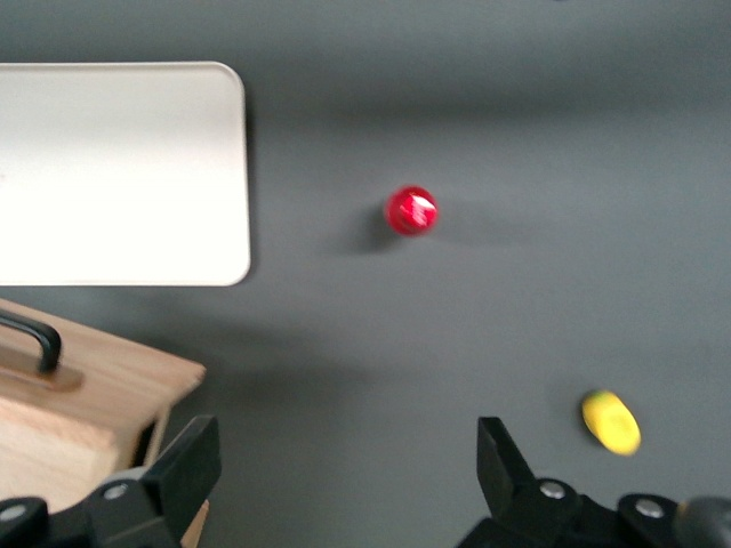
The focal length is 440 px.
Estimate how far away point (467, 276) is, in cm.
57.6
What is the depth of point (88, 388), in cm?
31.8
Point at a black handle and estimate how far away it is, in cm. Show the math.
Location: (47, 336)
Opposite edges: (17, 314), (58, 364)
Size in the image = sqrt((58 - 17)^2 + (364 - 314)^2) = 65 px
Physical size: about 4.5 cm
Depth = focal length * physical size / size in the image = 440 * 4.5 / 65 = 30.5 cm
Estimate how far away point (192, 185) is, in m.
0.56
